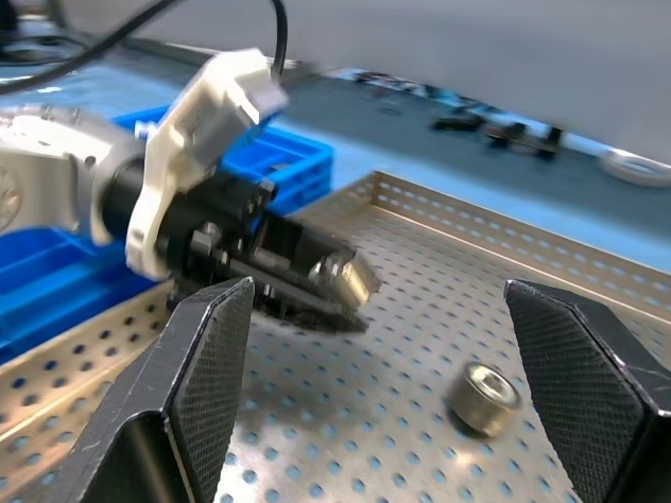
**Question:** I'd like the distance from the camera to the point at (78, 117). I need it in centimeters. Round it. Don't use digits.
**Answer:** Twenty-one centimetres.

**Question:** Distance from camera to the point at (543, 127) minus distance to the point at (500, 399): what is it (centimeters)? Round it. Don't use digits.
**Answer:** Fifty-four centimetres.

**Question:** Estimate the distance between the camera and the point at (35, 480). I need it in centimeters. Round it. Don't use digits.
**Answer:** Twenty centimetres.

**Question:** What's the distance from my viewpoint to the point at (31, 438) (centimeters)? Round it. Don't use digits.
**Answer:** Twenty-one centimetres.

